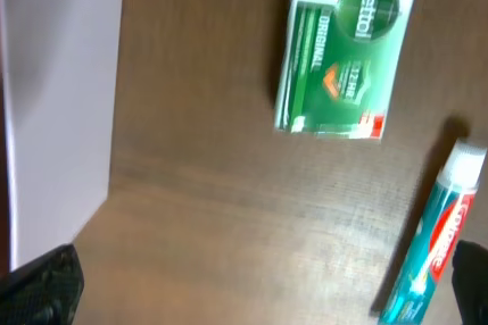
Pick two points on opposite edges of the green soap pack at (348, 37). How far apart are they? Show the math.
Actual size ≈ 5.3 cm
Edges: (288, 31), (401, 44)
Size in pixels = sqrt((401 - 288)^2 + (44 - 31)^2) = 114 px
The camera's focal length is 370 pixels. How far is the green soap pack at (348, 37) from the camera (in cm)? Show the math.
Distance = focal length * actual size / size in pixels = 370 * 5.3 / 114 = 17.2 cm
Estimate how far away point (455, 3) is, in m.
0.189
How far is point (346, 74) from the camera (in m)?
0.175
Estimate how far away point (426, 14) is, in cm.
19.2
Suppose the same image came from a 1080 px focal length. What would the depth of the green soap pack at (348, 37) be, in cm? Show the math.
Distance = focal length * actual size / size in pixels = 1080 * 5.3 / 114 = 50.2 cm
